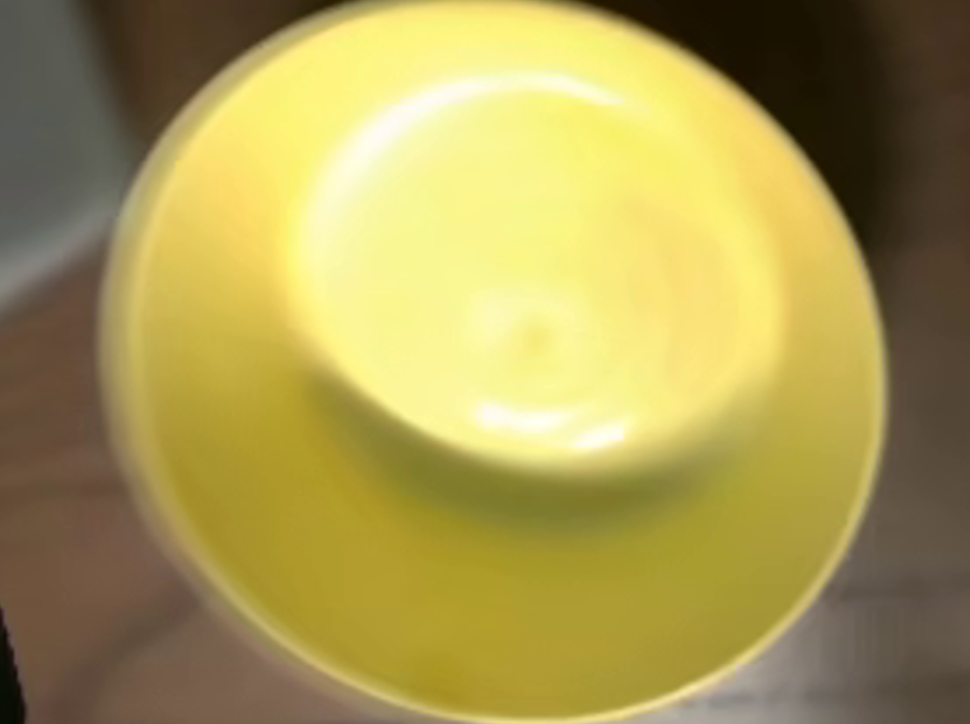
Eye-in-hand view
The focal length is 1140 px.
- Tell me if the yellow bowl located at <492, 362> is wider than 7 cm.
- yep
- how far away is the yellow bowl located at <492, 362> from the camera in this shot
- Its depth is about 218 mm.
